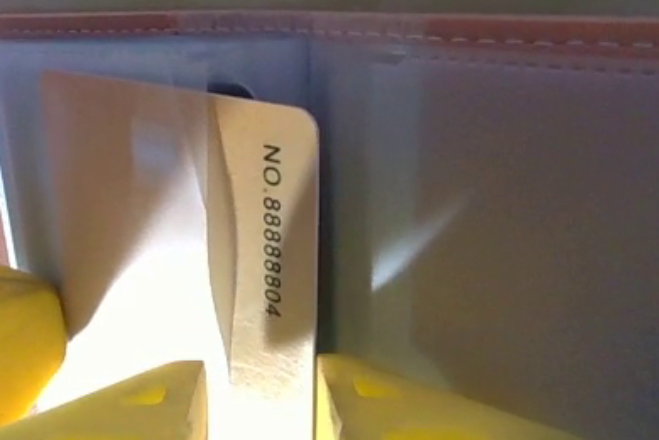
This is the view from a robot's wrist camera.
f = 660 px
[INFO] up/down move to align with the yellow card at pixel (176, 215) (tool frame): Up: 1.9 centimeters.
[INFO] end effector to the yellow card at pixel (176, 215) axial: 1.6 centimeters.
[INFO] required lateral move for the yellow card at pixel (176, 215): Left.
